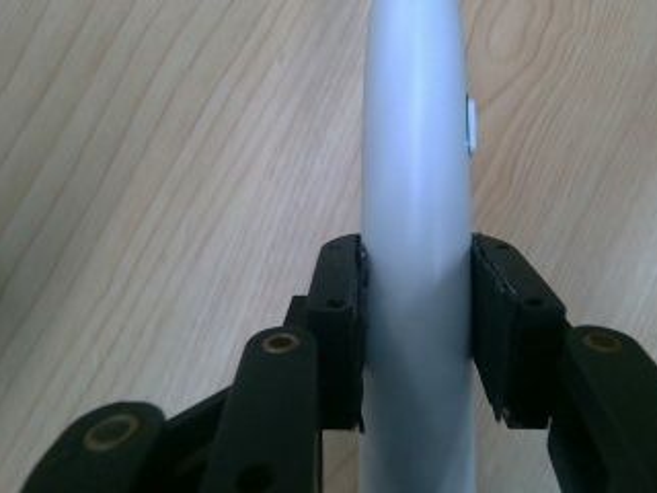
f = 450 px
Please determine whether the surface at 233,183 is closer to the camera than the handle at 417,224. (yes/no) no
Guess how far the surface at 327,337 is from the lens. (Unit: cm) Roughly 7.5 cm from the viewpoint.
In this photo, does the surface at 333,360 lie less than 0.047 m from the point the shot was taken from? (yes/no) no
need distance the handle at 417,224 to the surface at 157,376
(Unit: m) ~0.091 m
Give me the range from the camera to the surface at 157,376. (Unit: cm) 13.3 cm.
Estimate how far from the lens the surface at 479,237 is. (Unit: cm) 9.5 cm from the camera.
